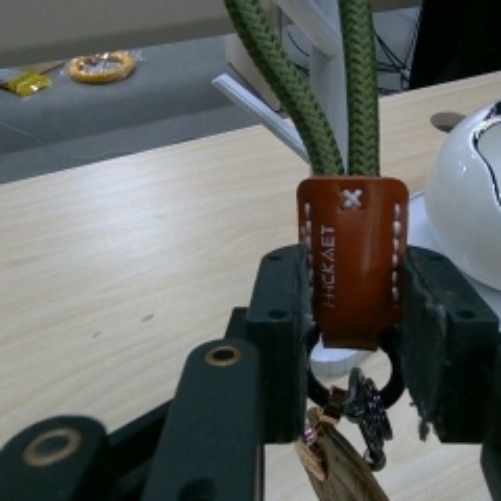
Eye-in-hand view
estimated depth of the brown tag at [349, 205] = 0.097 meters.
the brown tag at [349, 205] measured length = 0.040 meters.
the brown tag at [349, 205] est. width = 0.021 meters.
